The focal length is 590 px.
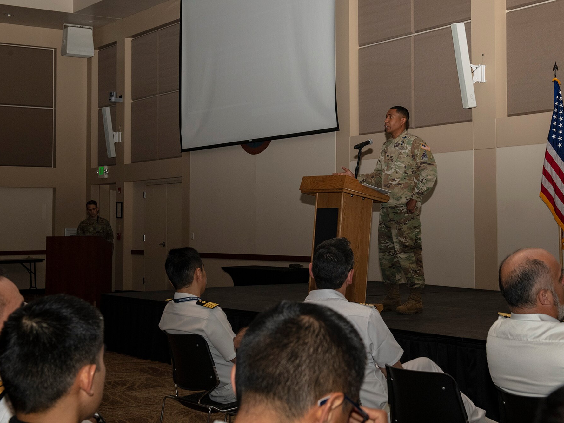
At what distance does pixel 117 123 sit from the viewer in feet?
34.2

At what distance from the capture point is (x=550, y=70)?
5.46 metres

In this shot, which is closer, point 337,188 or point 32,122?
point 337,188

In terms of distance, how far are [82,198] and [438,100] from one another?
23.7 ft

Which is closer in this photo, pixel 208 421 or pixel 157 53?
pixel 208 421

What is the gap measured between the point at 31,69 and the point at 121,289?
13.9 feet

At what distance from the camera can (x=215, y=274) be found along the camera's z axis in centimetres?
869

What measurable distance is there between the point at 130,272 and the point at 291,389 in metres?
9.98

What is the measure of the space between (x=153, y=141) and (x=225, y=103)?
2019mm

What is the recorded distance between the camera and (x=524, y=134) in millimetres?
5612

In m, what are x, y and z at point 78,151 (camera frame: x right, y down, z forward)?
(-3.79, -1.12, 11.02)

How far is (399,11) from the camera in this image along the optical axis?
22.0 ft

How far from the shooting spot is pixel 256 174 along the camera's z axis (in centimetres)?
814

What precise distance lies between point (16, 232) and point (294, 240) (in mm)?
5705

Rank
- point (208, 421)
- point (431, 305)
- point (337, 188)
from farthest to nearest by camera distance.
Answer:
point (431, 305) > point (337, 188) > point (208, 421)

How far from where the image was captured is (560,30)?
17.8ft

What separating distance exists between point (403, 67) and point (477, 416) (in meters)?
5.12

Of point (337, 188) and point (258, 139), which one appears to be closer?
point (337, 188)

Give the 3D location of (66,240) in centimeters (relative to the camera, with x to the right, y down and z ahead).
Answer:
(-263, 36, 725)

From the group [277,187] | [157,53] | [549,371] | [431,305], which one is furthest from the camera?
[157,53]

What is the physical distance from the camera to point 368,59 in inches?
274

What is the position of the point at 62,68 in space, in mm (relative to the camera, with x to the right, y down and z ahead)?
(-4023, -2621, 10871)

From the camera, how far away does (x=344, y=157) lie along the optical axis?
7045mm
